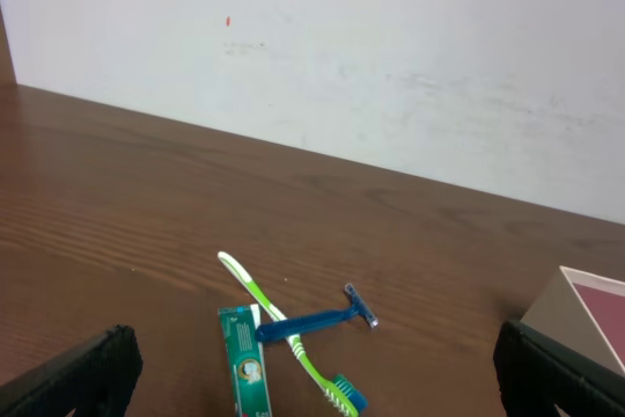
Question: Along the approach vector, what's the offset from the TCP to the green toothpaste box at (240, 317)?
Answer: Estimated 0.155 metres.

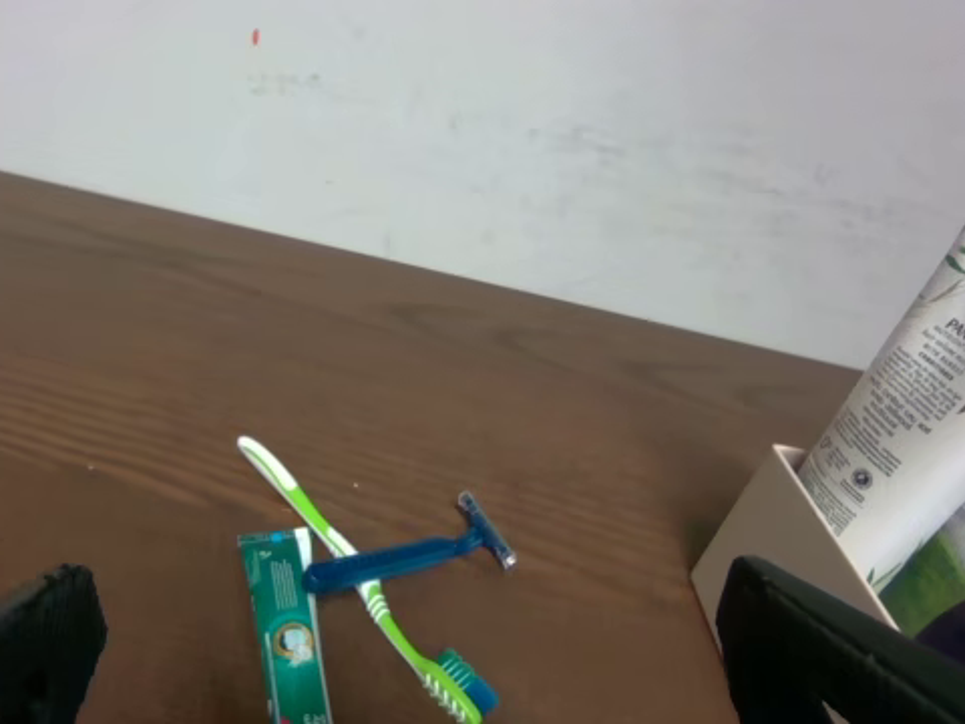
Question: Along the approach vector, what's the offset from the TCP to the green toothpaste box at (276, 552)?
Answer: Estimated 0.155 metres.

